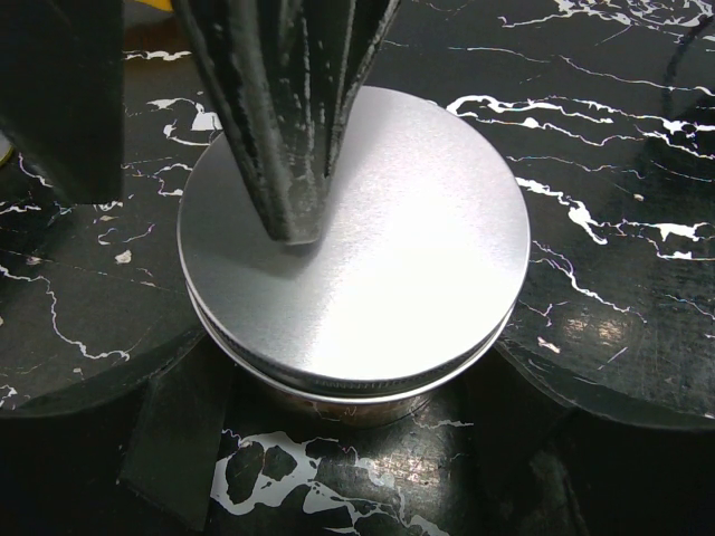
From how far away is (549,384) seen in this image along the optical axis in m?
0.091

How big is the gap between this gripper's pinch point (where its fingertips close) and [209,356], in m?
0.055

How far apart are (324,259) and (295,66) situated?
0.042 m

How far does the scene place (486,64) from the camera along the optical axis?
233 millimetres

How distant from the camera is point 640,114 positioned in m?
0.215

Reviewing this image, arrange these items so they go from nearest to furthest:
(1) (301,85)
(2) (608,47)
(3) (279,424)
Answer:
(1) (301,85) → (3) (279,424) → (2) (608,47)

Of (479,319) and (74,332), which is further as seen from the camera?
(74,332)

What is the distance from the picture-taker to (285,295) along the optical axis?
9.0 centimetres

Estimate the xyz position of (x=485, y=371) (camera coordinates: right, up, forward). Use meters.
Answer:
(0.030, -0.024, 0.104)

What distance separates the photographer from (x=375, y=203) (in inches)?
3.96

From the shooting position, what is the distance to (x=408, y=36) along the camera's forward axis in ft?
0.806

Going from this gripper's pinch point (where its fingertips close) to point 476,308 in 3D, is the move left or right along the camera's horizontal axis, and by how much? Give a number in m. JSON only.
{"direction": "right", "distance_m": 0.026}

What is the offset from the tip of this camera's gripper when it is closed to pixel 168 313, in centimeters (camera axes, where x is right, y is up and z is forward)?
(-6.9, 0.4, 1.3)

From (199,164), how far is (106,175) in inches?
0.87

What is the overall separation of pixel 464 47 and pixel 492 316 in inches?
8.03

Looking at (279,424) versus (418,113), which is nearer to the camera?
(418,113)

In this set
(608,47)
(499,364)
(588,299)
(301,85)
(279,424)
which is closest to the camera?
(301,85)

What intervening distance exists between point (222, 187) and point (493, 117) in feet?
0.520

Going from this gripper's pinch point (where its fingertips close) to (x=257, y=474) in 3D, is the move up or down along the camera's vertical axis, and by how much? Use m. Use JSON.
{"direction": "down", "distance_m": 0.044}

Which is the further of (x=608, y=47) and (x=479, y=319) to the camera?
(x=608, y=47)

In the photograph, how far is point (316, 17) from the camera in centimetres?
6.0

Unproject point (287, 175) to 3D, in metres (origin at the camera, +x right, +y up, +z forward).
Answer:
(-0.012, 0.016, 0.072)

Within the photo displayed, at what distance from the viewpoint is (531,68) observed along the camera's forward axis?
0.760 ft

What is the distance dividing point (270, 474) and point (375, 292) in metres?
0.080

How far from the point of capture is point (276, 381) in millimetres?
92

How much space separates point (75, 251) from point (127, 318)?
0.041 meters

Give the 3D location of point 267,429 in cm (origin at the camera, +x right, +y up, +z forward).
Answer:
(-3.0, -5.1, 14.2)
